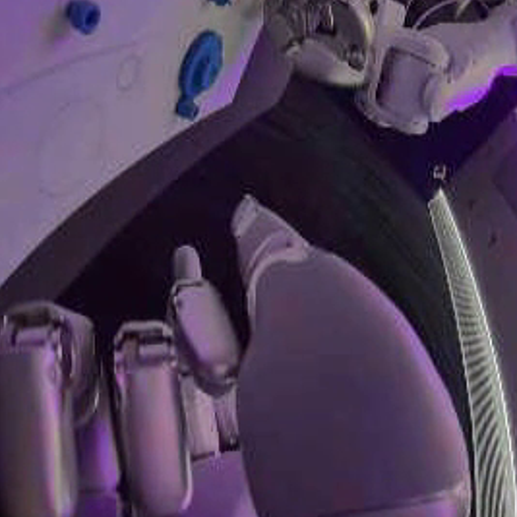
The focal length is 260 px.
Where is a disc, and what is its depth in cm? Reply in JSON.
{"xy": [202, 64], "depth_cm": 22.2}
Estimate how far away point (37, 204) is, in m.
0.142
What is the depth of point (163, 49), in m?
0.172
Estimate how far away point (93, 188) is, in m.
0.199
